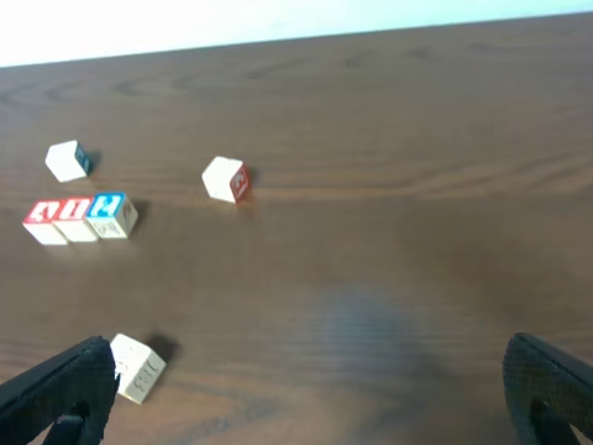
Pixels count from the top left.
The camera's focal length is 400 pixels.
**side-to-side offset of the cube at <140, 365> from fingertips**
10.7 centimeters to the left, approximately.

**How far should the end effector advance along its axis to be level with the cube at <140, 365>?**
About 12.6 centimeters along the axis.

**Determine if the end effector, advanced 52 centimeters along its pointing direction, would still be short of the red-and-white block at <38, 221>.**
no

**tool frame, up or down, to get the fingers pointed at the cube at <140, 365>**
In the gripper's frame, pointing straight at the cube at <140, 365> requires the gripper to move down.

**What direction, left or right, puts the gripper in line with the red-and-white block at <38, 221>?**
I'm going with left.

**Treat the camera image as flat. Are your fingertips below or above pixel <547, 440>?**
In the camera image, the fingertips are above pixel <547, 440>.

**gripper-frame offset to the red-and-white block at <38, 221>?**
Shift 24.2 centimeters to the left, 8.0 centimeters down and 25.6 centimeters forward.

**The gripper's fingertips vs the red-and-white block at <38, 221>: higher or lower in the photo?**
The gripper's fingertips are lower in the photo.

